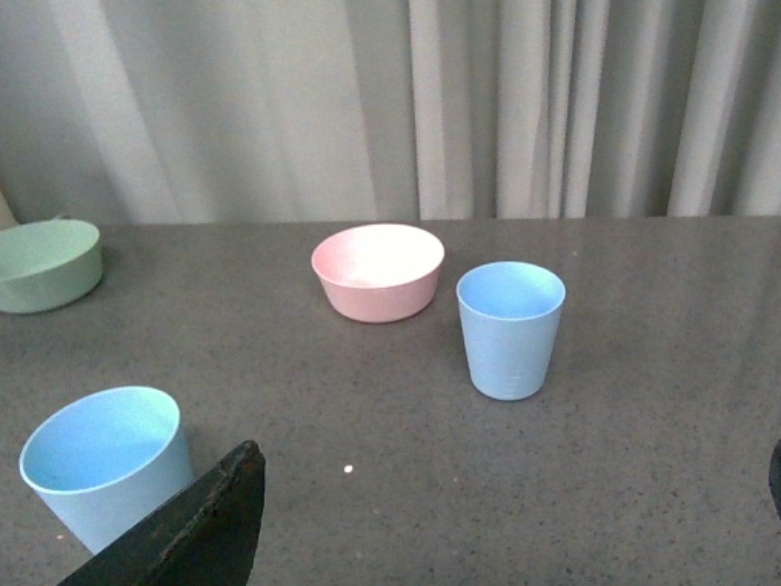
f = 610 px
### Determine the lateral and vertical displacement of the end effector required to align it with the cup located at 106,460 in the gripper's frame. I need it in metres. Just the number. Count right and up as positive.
(-0.217, -0.179)

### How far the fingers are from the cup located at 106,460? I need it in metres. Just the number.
0.338

